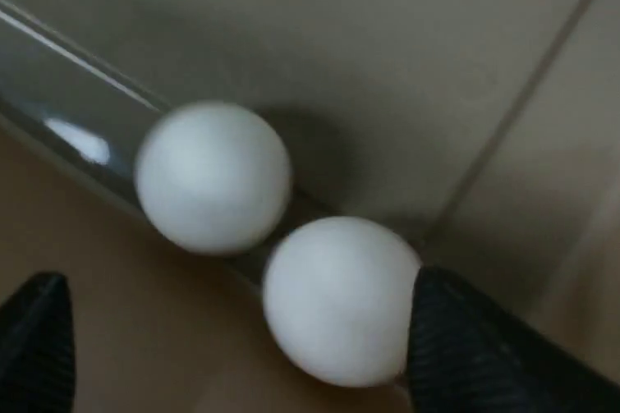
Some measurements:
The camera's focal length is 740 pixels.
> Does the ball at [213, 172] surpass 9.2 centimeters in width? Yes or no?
no
